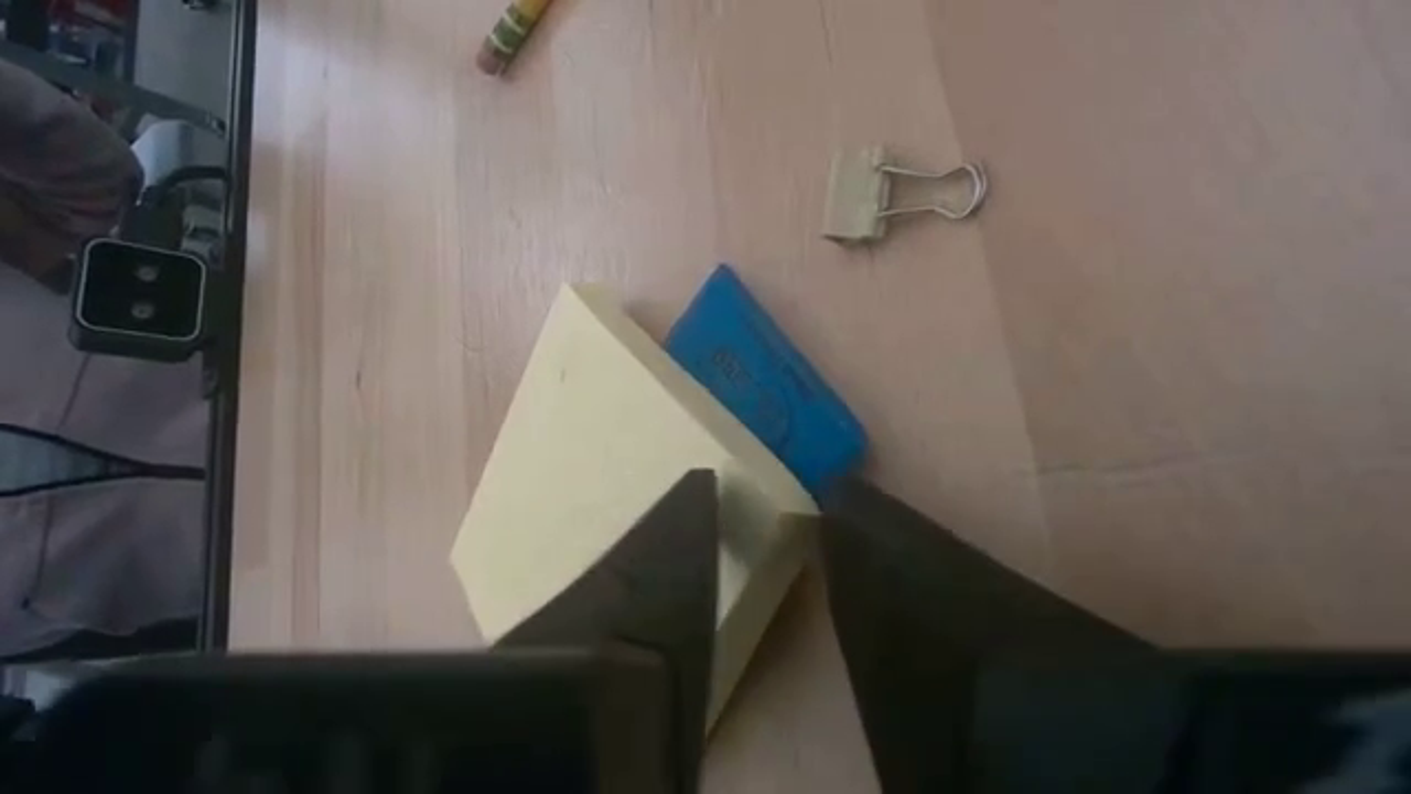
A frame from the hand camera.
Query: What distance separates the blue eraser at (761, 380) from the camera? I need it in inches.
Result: I'd estimate 4.8 inches.
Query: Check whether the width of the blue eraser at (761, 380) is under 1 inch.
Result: Yep.
